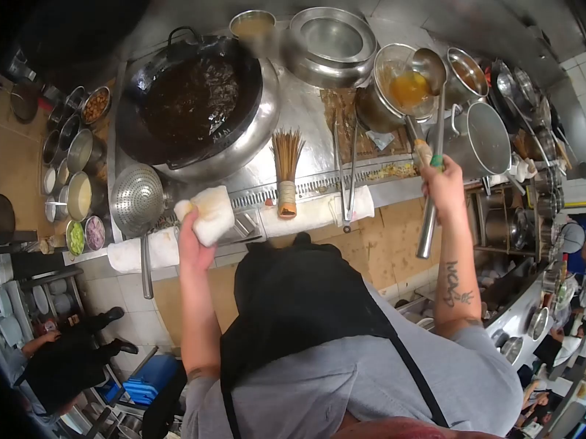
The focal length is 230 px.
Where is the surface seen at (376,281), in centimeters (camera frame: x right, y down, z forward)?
(57.3, 43.4, 143.8)

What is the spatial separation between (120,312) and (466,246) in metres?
1.893

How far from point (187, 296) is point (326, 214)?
445 millimetres

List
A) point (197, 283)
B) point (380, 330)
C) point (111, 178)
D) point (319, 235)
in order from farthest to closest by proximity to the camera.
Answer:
point (319, 235), point (111, 178), point (197, 283), point (380, 330)

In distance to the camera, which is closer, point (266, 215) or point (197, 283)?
point (197, 283)

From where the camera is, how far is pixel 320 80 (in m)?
0.698

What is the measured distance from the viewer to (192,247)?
40.6 cm

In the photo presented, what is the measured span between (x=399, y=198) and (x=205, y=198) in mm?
621

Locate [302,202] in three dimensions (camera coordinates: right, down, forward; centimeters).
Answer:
(2.9, -4.8, 65.7)

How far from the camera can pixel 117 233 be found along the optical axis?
59.3cm

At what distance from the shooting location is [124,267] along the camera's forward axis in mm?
573

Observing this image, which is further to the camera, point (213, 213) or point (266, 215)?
point (266, 215)

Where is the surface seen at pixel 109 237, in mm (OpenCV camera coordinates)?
(-636, 64, 581)

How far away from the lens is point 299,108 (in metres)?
0.717

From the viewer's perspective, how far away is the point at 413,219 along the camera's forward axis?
1.507m

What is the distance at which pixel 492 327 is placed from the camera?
0.638 metres

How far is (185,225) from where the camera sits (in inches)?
15.94

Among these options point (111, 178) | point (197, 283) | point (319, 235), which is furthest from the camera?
point (319, 235)

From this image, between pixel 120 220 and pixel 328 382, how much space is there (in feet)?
2.499

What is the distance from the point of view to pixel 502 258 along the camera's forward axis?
4.322ft

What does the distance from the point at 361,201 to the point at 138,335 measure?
5.618ft

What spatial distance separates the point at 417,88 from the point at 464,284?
1.899 feet

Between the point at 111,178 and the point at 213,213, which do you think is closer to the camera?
the point at 213,213
